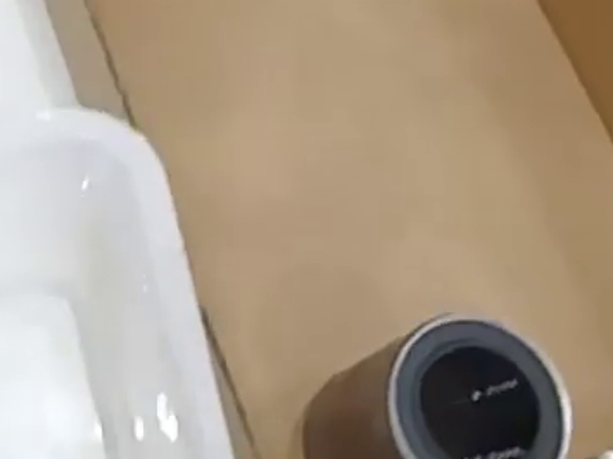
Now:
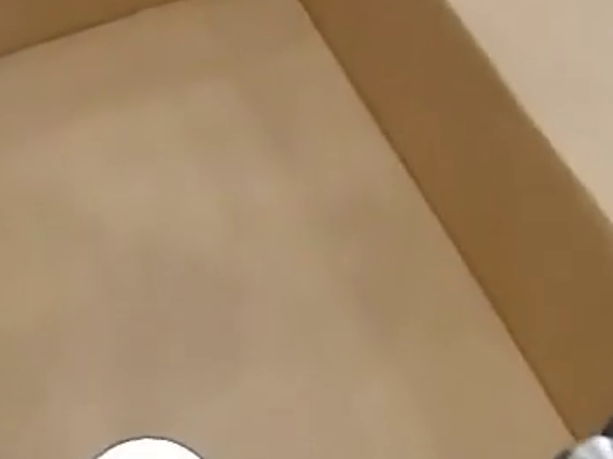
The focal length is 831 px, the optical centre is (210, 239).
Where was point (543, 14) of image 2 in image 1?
out of view
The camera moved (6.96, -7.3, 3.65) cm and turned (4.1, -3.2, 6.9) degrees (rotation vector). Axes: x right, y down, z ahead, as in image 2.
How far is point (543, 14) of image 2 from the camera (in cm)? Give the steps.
Same point in image 1: out of view, so can't triangulate
Depth by eye: about 28.1 cm
